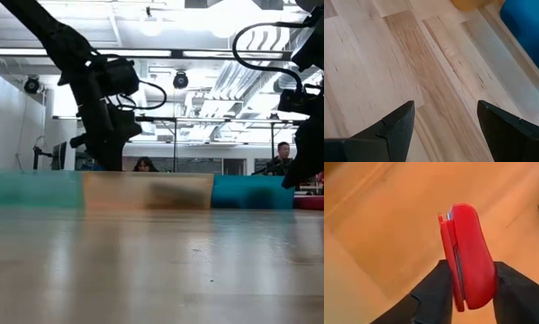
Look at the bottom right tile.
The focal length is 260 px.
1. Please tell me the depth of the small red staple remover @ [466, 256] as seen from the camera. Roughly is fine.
0.09 m
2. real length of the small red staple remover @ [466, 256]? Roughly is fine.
0.04 m
